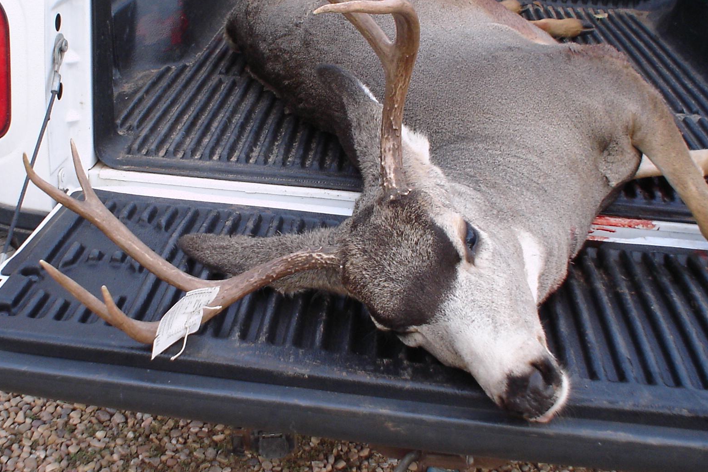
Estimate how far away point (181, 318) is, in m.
1.928
